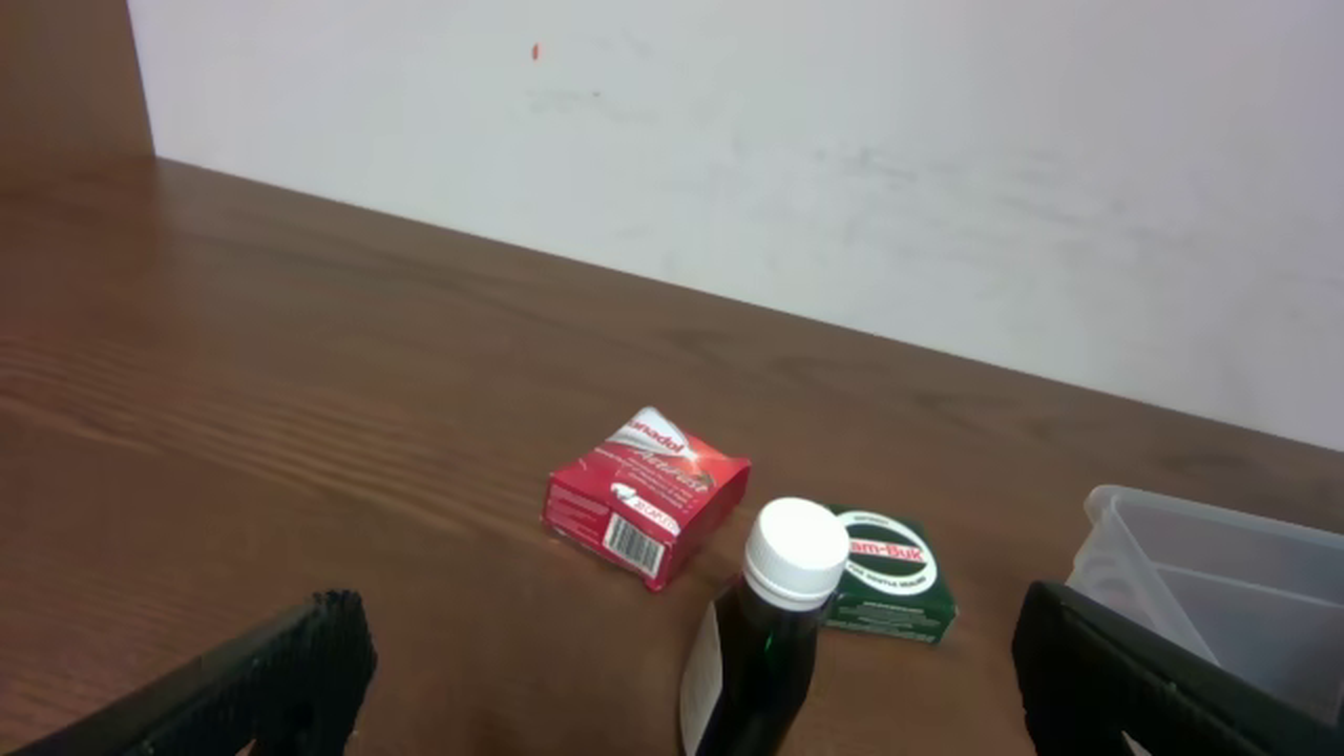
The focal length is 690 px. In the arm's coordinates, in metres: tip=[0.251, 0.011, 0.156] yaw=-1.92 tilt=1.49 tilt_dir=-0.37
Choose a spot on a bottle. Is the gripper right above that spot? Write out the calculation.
Bottle: pixel (752, 652)
Spot straight below the gripper: below the image
Gap right in the image ≈ 0.048 m
Gap up in the image ≈ 0.076 m
Image right, in the arm's axes = (cos(yaw), sin(yaw)) = (cos(-1.92), sin(-1.92)) = (-0.342, -0.940)
Image up, in the arm's axes = (-sin(yaw), cos(yaw)) = (0.940, -0.342)
Move = gap right * image right + gap up * image up = 0.048 * (-0.342, -0.940) + 0.076 * (0.940, -0.342) = (0.055, -0.071) m
Target = tip + move = (0.251, 0.011) + (0.055, -0.071) = (0.306, -0.060) m
Length of the move = sqrt(0.055^2 + (-0.071)^2) = 0.090 m
Lined up (within 0.02 m)? 0.090 >= 0.02, so no
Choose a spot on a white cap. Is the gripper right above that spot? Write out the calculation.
White cap: pixel (801, 538)
Spot straight below the gripper: below the image
Gap right in the image ≈ 0.052 m
Gap up in the image ≈ 0.086 m
Image right, in the arm's axes = (cos(yaw), sin(yaw)) = (cos(-1.92), sin(-1.92)) = (-0.342, -0.940)
Image up, in the arm's axes = (-sin(yaw), cos(yaw)) = (0.940, -0.342)
Move = gap right * image right + gap up * image up = 0.052 * (-0.342, -0.940) + 0.086 * (0.940, -0.342) = (0.063, -0.078) m
Target = tip + move = (0.251, 0.011) + (0.063, -0.078) = (0.314, -0.067) m
Length of the move = sqrt(0.063^2 + (-0.078)^2) = 0.100 m
Lined up (within 0.02 m)? 0.100 >= 0.02, so no
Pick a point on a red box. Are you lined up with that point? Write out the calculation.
Red box: pixel (645, 494)
Spot straight below the gripper: below the image
Gap right in the image ≈ 0.015 m
Gap up in the image ≈ 0.181 m
Image right, in the arm's axes = (cos(yaw), sin(yaw)) = (cos(-1.92), sin(-1.92)) = (-0.342, -0.940)
Image up, in the arm's axes = (-sin(yaw), cos(yaw)) = (0.940, -0.342)
Move = gap right * image right + gap up * image up = 0.015 * (-0.342, -0.940) + 0.181 * (0.940, -0.342) = (0.165, -0.076) m
Target = tip + move = (0.251, 0.011) + (0.165, -0.076) = (0.416, -0.065) m
Length of the move = sqrt(0.165^2 + (-0.076)^2) = 0.182 m
Lined up (within 0.02 m)? 0.182 >= 0.02, so no
